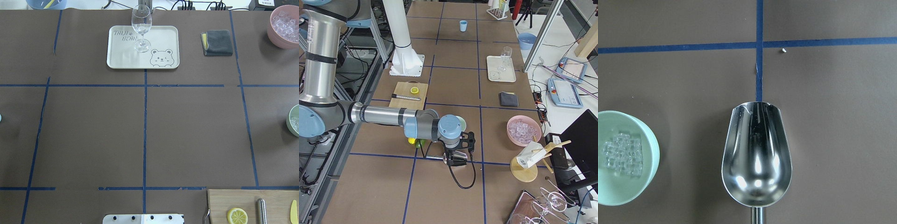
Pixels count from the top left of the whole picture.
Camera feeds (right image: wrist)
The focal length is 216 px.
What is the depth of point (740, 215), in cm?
34.1
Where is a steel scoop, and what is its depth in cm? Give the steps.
Position in the image: (757, 158)
Edges: (721, 162), (791, 162)
Size in pixels = 791 - 721 = 70 px
Real size: about 9.9 cm
Depth = focal length * real size / size in pixels = 216 * 9.9 / 70 = 30.5 cm
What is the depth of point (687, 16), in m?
0.35
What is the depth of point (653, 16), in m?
0.36
